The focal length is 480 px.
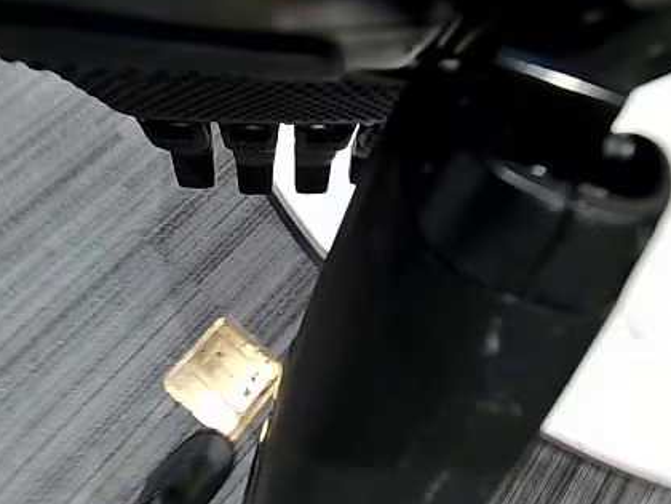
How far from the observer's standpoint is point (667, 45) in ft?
0.174

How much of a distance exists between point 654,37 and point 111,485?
2.151ft

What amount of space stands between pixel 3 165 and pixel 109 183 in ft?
0.467

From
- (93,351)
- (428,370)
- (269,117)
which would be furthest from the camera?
(93,351)

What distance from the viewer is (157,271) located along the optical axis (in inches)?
24.91

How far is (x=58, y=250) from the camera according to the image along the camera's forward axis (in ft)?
2.017

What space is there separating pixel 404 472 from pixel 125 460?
60.8 cm

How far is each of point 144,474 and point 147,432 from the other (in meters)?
0.047

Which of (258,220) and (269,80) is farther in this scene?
(258,220)

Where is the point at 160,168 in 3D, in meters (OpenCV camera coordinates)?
(-0.249, -0.118, 0.677)

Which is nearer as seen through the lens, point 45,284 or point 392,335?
point 392,335

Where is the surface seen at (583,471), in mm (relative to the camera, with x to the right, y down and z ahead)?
(335, 297, 686)

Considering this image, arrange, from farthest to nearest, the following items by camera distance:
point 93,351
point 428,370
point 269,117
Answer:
1. point 93,351
2. point 269,117
3. point 428,370

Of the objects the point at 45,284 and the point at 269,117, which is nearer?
the point at 269,117

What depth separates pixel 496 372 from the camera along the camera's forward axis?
2.17 inches

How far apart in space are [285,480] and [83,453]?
1.986 ft

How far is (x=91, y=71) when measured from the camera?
0.207ft

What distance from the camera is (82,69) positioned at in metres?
0.062

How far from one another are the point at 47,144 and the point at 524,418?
752mm

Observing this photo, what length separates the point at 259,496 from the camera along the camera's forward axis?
0.249 ft

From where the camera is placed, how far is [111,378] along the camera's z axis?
58.5cm

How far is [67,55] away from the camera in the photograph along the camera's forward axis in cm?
5.8

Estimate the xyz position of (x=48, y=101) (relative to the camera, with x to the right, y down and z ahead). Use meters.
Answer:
(-0.414, -0.217, 0.674)
